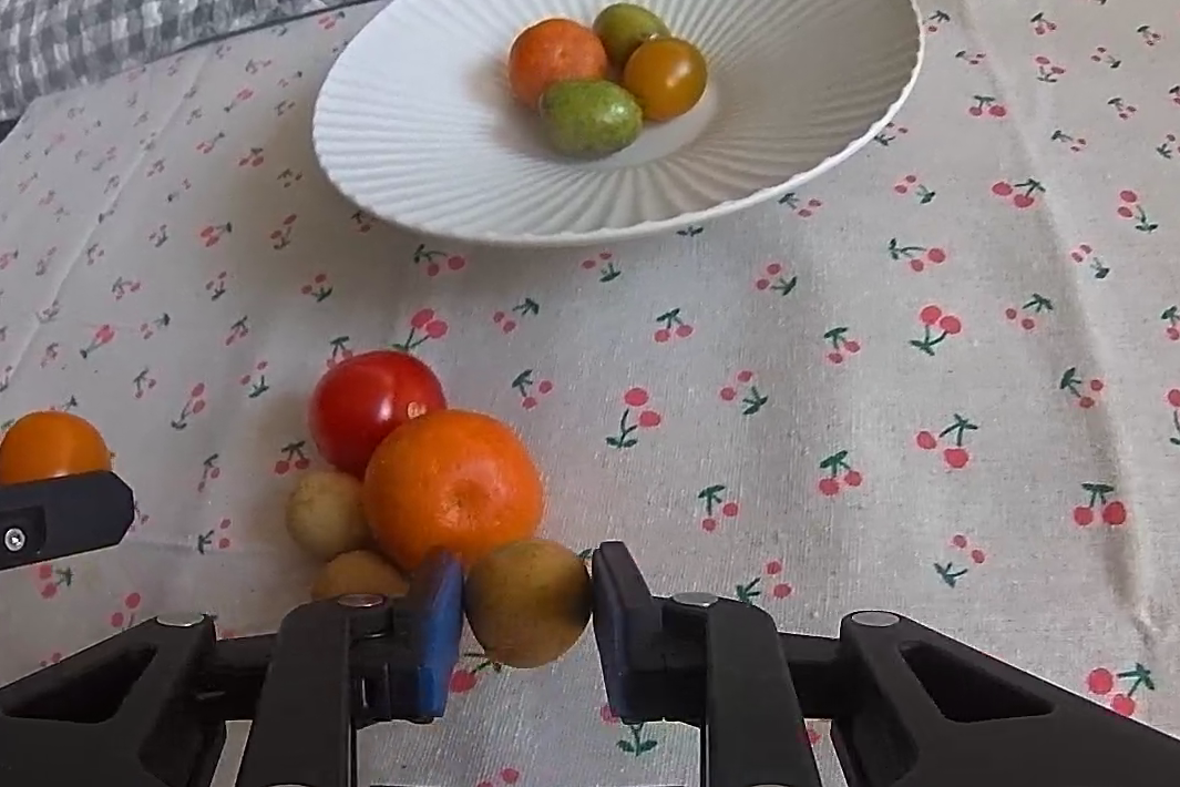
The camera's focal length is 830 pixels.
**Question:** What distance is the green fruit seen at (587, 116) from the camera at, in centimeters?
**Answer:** 26.7 centimeters

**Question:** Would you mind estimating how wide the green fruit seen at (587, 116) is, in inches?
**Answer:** 1.3 inches

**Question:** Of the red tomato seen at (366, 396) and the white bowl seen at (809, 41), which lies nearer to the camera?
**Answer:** the red tomato

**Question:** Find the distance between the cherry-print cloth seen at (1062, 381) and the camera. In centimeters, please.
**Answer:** 18.8 centimeters

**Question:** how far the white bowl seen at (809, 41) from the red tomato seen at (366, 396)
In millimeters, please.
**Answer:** 195 millimeters

